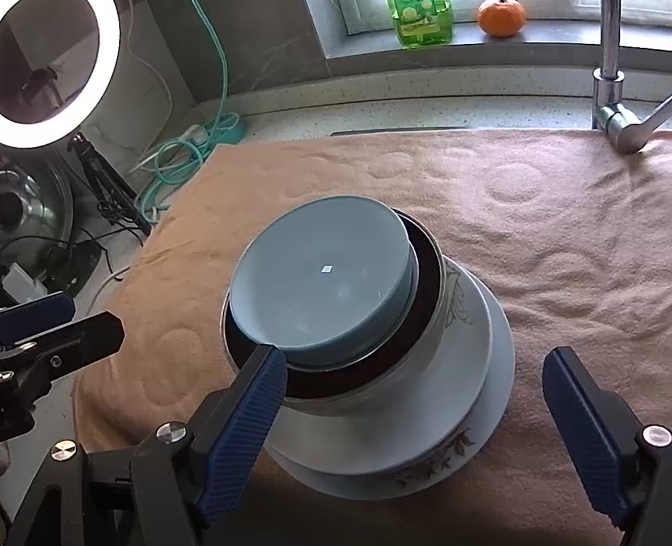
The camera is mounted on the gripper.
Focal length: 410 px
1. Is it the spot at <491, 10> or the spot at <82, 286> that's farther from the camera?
spot at <82, 286>
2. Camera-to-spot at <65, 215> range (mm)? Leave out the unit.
710
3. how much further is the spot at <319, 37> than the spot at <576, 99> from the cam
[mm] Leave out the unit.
121
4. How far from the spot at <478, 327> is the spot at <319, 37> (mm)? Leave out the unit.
574
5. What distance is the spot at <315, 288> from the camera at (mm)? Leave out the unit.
232
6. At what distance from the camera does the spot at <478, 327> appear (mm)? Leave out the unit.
259
